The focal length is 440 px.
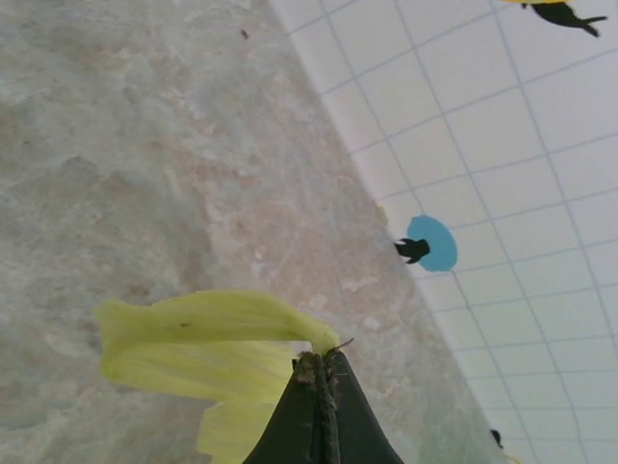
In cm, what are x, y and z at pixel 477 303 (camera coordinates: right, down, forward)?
(23.1, 9.7, 59.9)

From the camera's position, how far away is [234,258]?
0.315m

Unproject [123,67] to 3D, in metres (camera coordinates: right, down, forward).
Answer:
(-0.117, -0.104, 0.276)

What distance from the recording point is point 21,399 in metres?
0.190

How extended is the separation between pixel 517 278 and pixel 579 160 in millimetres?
170

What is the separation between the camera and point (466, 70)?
446mm

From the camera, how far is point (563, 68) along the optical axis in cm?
41.4

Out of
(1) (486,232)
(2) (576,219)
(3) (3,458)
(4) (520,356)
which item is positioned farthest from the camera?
(4) (520,356)

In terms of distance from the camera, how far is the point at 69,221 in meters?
0.225

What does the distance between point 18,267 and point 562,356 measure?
641 millimetres

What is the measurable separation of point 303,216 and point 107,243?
0.192 metres

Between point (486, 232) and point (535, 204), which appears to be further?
point (486, 232)

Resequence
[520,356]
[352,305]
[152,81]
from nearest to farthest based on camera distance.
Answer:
1. [152,81]
2. [352,305]
3. [520,356]

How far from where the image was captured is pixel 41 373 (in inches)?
7.81

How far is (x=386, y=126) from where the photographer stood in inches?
20.09

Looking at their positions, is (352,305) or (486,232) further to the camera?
(486,232)

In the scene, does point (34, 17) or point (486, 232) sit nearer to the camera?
point (34, 17)

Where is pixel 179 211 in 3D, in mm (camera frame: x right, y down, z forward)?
(-83, -13, 285)

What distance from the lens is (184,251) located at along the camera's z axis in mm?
280

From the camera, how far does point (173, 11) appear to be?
32.6 cm

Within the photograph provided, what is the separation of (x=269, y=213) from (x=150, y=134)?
4.55 inches

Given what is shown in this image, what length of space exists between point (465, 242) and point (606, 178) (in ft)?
0.552

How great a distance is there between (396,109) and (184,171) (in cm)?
28.7
